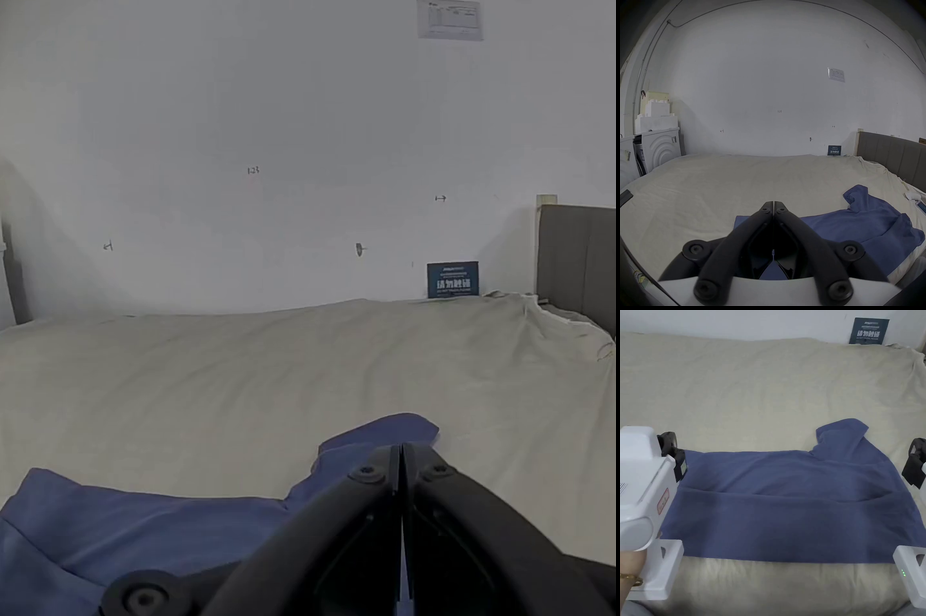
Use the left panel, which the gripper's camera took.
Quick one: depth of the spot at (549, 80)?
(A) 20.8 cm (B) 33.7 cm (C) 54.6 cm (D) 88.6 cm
D
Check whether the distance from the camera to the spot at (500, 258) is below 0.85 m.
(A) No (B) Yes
A
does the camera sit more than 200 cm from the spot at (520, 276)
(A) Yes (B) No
B
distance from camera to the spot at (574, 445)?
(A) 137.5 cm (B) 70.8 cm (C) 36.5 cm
C
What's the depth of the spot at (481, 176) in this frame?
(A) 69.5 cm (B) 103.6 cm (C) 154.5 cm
B
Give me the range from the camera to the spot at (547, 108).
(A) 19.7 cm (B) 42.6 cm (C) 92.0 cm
C
